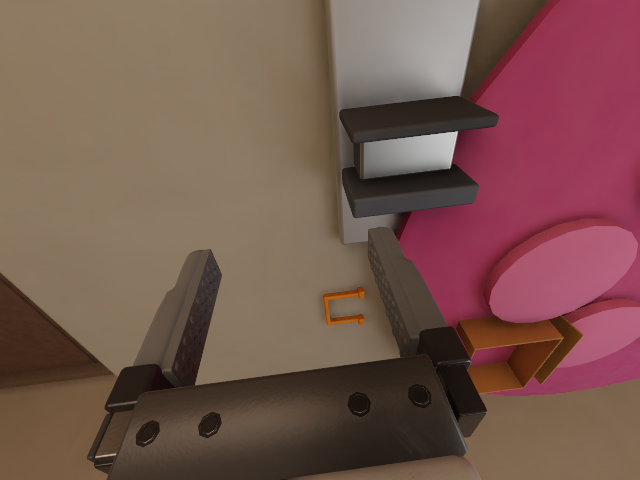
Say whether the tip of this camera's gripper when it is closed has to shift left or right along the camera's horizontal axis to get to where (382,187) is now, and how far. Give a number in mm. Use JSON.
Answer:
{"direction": "right", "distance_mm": 68}

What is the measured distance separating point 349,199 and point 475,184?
108 mm

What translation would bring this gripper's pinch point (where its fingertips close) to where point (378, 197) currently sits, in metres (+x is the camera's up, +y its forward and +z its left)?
(0.042, 0.111, -0.062)

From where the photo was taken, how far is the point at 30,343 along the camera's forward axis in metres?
1.66

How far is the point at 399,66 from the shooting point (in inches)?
9.43

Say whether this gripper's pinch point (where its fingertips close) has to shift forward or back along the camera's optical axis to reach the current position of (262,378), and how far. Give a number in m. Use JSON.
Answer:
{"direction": "back", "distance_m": 0.064}

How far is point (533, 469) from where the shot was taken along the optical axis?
4.230 feet

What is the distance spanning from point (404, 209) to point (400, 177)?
34 mm

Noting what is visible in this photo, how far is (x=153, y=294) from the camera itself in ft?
1.33

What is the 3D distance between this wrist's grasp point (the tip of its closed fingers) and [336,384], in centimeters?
7.3

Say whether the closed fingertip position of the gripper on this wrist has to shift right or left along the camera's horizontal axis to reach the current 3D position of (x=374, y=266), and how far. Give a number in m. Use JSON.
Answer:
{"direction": "right", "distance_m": 0.036}

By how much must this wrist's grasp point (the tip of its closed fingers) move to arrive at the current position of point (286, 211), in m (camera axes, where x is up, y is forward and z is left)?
(0.040, 0.210, 0.028)

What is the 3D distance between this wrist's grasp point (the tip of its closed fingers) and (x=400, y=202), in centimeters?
14.6

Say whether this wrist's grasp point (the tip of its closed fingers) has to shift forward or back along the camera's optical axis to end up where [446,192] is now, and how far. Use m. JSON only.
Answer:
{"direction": "forward", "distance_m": 0.112}

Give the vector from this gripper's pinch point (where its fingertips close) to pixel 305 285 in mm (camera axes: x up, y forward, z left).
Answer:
(-62, 292, 9)

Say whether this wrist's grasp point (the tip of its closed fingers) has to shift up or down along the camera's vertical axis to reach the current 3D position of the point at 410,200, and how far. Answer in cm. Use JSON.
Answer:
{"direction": "up", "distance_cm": 4.0}

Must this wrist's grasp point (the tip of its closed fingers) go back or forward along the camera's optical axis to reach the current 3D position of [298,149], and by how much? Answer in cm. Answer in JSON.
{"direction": "forward", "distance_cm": 16.4}

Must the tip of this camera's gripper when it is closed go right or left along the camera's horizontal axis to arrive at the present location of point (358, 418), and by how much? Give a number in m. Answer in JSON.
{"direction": "right", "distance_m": 0.020}

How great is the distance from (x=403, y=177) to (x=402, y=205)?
0.03 meters

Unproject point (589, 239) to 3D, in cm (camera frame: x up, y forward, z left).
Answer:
(0.1, 32.2, -30.6)
